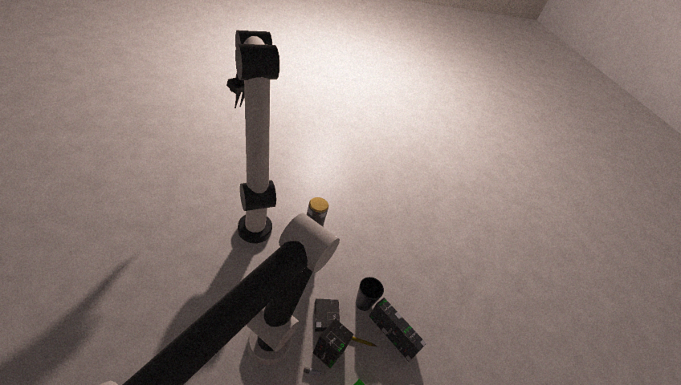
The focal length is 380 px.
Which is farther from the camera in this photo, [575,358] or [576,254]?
[576,254]

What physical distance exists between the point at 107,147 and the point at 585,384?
1.943 m

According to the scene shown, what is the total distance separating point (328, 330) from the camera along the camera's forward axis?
106.5 cm

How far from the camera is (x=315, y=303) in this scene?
122.9 cm

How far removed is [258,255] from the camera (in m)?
1.325

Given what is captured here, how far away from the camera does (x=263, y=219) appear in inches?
51.62

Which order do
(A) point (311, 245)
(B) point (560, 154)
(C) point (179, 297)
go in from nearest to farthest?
1. (A) point (311, 245)
2. (C) point (179, 297)
3. (B) point (560, 154)

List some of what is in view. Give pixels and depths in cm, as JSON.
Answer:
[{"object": "cup", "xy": [370, 291], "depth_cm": 127.6}, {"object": "can", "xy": [318, 210], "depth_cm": 122.4}, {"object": "box", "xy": [332, 342], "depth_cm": 104.3}]

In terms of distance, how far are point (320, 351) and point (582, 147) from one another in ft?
6.980

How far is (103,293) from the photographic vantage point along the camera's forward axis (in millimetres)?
1123

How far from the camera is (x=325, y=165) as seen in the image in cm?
172.4

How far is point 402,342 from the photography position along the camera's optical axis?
1.160 m

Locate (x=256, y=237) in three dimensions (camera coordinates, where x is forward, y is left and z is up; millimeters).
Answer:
(1333, 295, -160)

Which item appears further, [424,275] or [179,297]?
[424,275]

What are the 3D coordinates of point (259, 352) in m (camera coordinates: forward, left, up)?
(1.068, 0.227, -0.451)

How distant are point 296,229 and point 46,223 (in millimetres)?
948

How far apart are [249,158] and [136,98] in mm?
968

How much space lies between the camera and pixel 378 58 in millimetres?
2596
